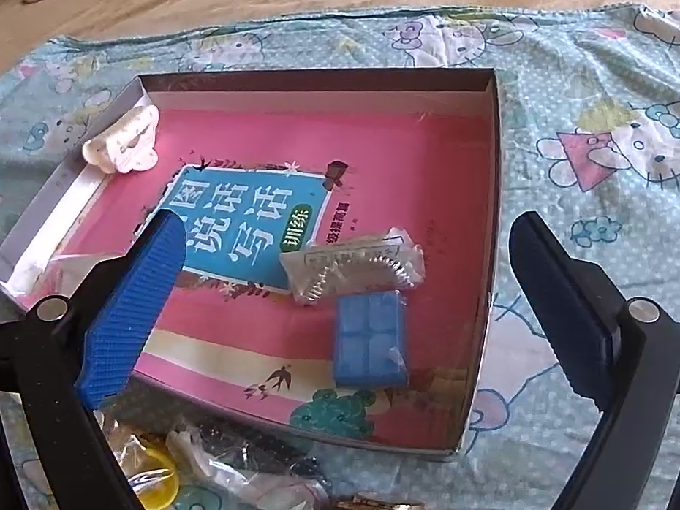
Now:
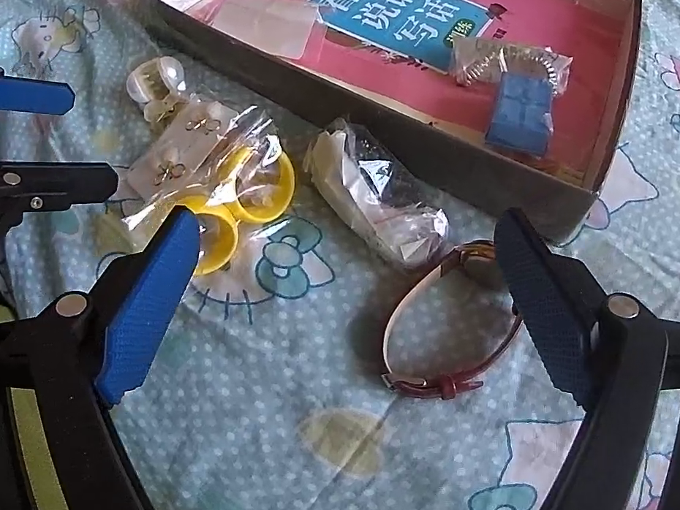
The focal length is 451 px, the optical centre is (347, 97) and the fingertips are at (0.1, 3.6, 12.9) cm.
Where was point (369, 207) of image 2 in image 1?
[241, 488]
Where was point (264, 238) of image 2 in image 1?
out of view
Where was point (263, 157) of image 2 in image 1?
[136, 456]
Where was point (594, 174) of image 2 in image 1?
[473, 379]
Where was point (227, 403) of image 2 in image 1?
out of view
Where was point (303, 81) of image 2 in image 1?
[136, 379]
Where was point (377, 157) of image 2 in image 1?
[228, 444]
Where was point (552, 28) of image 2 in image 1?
[403, 167]
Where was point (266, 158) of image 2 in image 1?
[138, 457]
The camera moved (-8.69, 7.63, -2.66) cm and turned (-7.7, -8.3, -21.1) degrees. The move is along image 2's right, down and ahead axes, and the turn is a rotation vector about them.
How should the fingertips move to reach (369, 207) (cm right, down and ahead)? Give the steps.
Same point in image 1: (241, 488)
Lens distortion: too large to triangulate
Estimated depth ~ 18.6 cm
Right of the camera ~ 0.9 cm
Down from the camera ~ 4.7 cm
Offset = (right, down, depth) - fingertips = (0.9, 4.7, 18.6) - (0.1, 3.6, 12.9) = (0.8, 1.1, 5.7) cm
Would closing now pinch that exact spot? no
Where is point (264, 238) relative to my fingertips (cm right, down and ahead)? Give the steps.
Same point in image 1: out of view, so can't triangulate
Estimated depth ~ 19.7 cm
Right of the camera ~ -3.8 cm
Down from the camera ~ 6.5 cm
Offset = (right, down, depth) - fingertips = (-3.8, 6.5, 19.7) - (0.1, 3.6, 12.9) = (-3.9, 2.9, 6.8) cm
Would closing now pinch that exact spot? no
